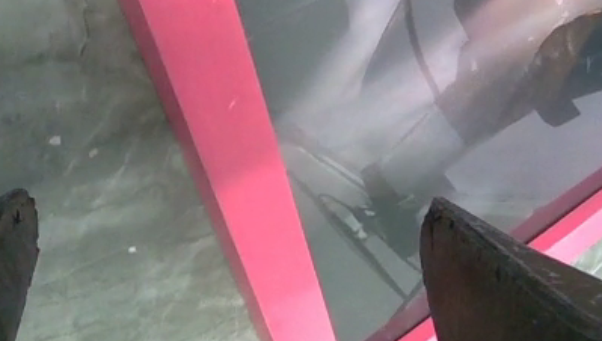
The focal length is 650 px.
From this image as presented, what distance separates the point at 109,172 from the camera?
0.172 m

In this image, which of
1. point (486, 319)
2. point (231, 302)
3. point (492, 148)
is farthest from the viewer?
point (492, 148)

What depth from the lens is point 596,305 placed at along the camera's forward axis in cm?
8.9

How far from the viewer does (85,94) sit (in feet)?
0.514

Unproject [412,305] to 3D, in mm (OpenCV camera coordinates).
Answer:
(44, 54, 270)

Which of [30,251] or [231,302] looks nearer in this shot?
[30,251]

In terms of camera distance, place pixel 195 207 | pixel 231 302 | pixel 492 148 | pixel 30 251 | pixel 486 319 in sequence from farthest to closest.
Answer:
1. pixel 492 148
2. pixel 231 302
3. pixel 195 207
4. pixel 30 251
5. pixel 486 319

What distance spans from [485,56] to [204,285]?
0.120m

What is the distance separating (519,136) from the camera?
0.256 meters

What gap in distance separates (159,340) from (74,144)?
0.081 meters

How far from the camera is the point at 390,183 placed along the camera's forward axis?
8.90 inches

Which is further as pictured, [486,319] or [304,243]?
[304,243]

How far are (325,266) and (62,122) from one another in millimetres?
106

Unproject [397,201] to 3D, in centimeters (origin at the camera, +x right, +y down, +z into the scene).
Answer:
(3.3, 1.0, 23.3)

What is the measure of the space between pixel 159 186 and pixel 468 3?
4.35 inches

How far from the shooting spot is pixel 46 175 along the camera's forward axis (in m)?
0.162

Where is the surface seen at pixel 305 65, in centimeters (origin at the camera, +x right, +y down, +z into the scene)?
(0.1, -2.9, 17.9)

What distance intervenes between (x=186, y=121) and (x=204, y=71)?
0.013 meters

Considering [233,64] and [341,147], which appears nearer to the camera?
[233,64]

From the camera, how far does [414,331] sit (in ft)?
0.906

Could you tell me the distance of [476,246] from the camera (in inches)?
4.56

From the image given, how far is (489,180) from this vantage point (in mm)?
260

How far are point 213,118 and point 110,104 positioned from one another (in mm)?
27
